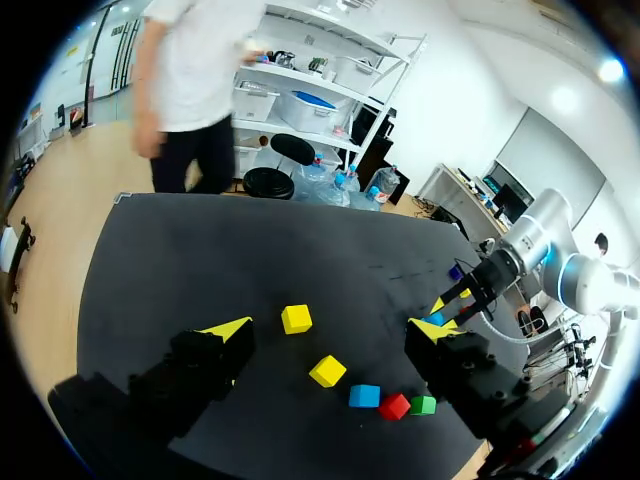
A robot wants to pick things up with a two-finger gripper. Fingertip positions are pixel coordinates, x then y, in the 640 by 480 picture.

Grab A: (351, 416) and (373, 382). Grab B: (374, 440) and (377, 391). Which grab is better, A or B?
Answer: A

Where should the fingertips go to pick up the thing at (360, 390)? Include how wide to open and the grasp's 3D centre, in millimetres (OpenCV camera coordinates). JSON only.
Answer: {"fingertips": [[337, 407], [381, 390]], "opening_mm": 74, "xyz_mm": [42, 208, 226]}

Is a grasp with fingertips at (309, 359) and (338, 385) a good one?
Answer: Yes

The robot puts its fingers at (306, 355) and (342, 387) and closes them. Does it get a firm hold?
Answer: Yes

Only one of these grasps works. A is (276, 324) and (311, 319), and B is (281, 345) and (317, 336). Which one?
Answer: A

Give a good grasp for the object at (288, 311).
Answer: [[287, 299], [298, 346]]

